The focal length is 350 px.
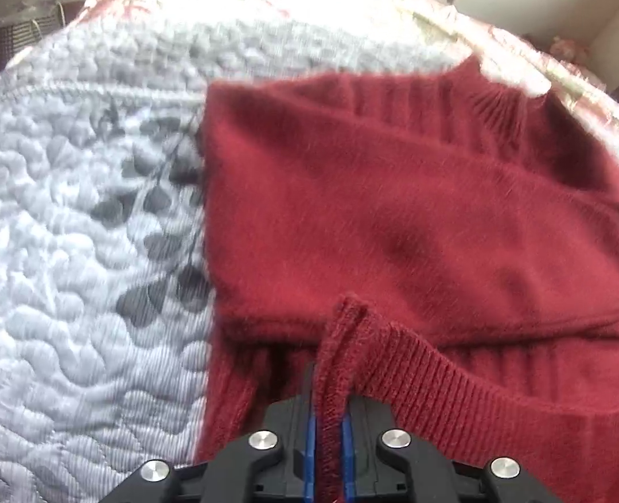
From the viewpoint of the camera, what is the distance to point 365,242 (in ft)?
0.664

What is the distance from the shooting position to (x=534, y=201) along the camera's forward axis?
0.244 metres

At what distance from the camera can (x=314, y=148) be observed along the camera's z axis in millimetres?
222

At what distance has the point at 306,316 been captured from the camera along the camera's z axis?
0.544 feet

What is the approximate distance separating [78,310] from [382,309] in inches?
6.33

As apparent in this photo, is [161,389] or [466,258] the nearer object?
[161,389]

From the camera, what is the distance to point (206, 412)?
14.0 cm

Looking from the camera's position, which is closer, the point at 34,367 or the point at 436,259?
the point at 34,367

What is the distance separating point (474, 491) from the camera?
6.0 centimetres

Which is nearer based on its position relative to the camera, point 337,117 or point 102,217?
point 102,217

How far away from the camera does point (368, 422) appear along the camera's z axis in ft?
0.283

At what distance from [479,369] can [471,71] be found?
0.249 meters

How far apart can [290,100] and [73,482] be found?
0.260 m

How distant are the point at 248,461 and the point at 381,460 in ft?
0.103

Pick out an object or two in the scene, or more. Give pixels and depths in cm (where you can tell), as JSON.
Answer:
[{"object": "sweater", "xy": [442, 234], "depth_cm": 21.4}, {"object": "ribbed hem", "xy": [499, 395]}]

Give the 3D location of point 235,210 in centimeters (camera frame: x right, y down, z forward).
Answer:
(-4.1, -2.3, 19.3)

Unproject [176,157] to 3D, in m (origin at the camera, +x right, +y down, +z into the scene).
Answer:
(-0.086, -0.062, 0.210)

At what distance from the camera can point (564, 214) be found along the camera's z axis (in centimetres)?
24.9
